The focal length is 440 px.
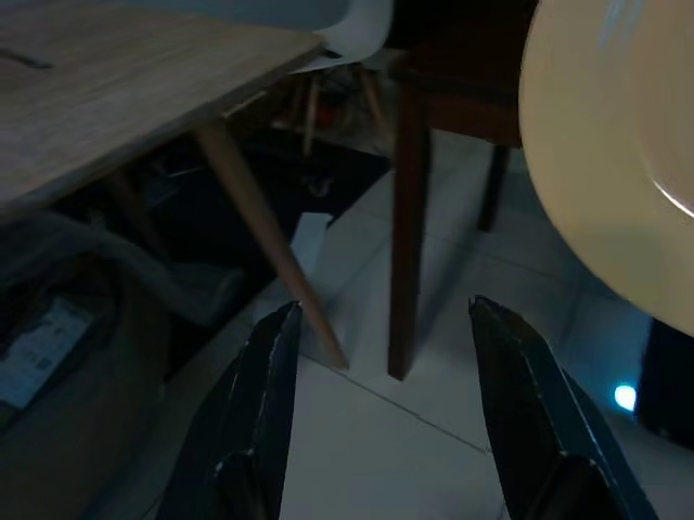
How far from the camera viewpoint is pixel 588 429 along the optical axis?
0.221 feet

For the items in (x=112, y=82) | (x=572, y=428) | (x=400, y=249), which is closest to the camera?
(x=572, y=428)

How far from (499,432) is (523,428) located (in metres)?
0.01

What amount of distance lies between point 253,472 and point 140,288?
0.85m

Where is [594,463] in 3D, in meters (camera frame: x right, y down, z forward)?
(0.035, 0.030, 0.063)

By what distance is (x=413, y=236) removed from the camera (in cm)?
68.0

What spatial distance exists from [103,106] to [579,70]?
430mm

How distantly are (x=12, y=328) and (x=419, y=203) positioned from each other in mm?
569

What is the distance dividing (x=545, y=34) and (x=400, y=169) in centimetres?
43.1

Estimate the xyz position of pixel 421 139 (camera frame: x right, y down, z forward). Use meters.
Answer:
(0.087, -0.147, 0.544)

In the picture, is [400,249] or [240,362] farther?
[400,249]

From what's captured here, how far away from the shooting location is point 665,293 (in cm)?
15.2

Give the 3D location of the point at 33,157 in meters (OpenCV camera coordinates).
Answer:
(-0.268, -0.085, 0.370)

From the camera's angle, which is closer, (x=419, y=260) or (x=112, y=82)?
(x=112, y=82)

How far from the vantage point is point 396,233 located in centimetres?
68.1

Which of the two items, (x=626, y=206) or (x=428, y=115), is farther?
(x=428, y=115)

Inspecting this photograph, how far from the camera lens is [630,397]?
2.783 ft

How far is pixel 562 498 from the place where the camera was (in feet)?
0.22

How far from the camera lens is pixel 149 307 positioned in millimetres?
840

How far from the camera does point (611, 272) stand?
0.521ft

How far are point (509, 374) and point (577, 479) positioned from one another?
0.02 m

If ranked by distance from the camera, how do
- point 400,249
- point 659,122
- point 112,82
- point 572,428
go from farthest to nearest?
1. point 400,249
2. point 112,82
3. point 659,122
4. point 572,428

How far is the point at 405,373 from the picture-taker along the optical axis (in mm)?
914
